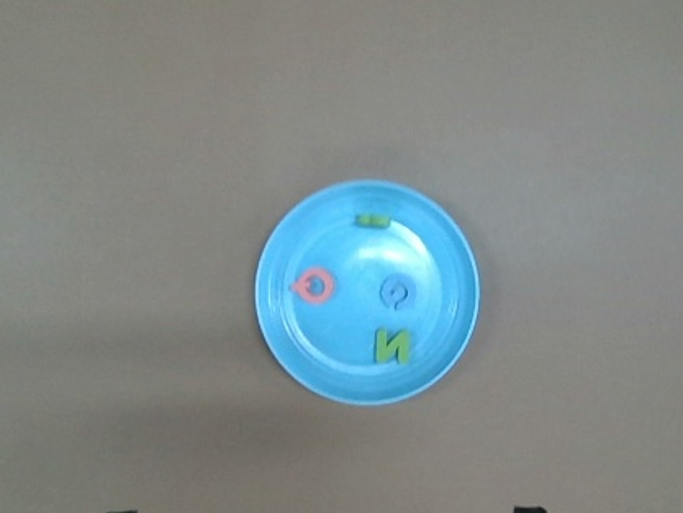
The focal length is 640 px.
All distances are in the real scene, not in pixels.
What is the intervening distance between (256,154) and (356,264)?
5.35 inches

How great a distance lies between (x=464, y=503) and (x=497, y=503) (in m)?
0.030

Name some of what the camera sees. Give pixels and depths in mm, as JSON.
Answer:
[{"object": "blue plate", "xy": [331, 361], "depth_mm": 574}]

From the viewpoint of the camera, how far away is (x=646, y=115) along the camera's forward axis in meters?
0.568

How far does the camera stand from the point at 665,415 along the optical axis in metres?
0.564

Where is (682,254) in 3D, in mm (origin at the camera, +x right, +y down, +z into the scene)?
(311, -2, 565)

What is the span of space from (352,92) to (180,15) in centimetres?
17.3

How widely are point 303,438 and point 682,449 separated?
0.351 meters

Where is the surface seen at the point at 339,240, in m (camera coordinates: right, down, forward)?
(-0.001, -0.014, 0.579)

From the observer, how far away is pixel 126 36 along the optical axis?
59.8cm

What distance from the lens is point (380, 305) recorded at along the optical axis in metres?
0.576

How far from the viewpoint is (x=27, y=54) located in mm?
603

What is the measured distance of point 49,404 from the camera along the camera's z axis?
1.962ft

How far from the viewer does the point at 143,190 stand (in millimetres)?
595

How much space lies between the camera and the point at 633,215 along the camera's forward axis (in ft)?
1.864
